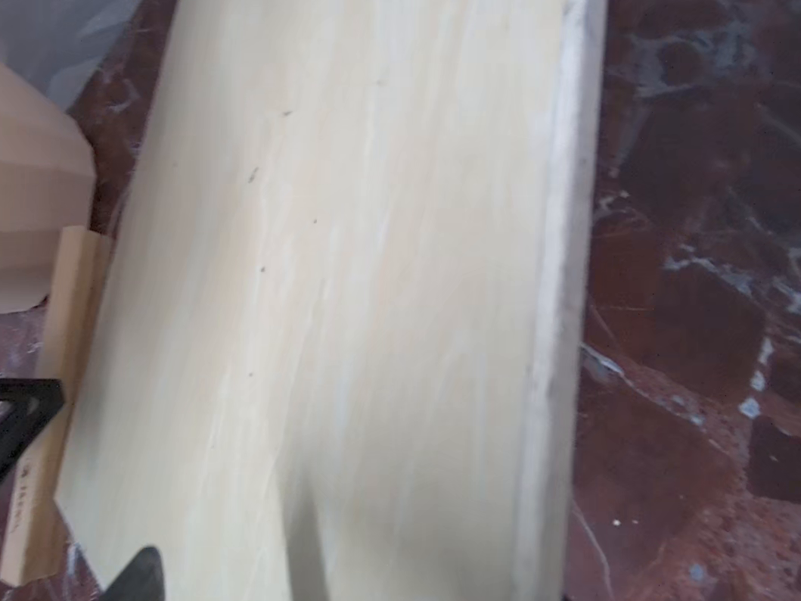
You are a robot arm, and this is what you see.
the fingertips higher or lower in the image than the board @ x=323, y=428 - lower
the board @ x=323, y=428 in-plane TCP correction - left: 0 centimetres and up: 1 centimetre
